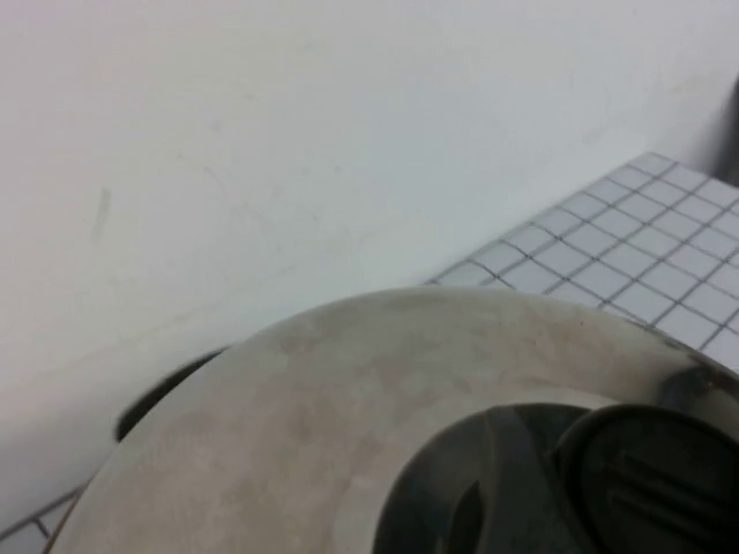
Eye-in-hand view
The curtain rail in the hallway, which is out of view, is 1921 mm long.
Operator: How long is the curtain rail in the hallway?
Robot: The curtain rail in the hallway is 1921 mm long.
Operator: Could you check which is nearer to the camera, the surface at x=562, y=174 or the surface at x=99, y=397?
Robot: The surface at x=99, y=397.
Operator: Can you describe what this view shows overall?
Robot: A large, round, greyish object with a rounded edge fills the lower part of the view, with dark black parts in front of it at the bottom right. Behind it are a plain white wall with a few faint marks and a surface of small white square tiles with dark grout lines.
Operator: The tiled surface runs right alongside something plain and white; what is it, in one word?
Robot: Wall
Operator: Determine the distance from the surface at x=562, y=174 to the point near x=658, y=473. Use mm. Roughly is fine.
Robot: 646 mm.
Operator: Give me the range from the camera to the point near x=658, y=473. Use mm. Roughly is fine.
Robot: 91 mm.
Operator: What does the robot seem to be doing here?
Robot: Possibly handling a large round lid or pan
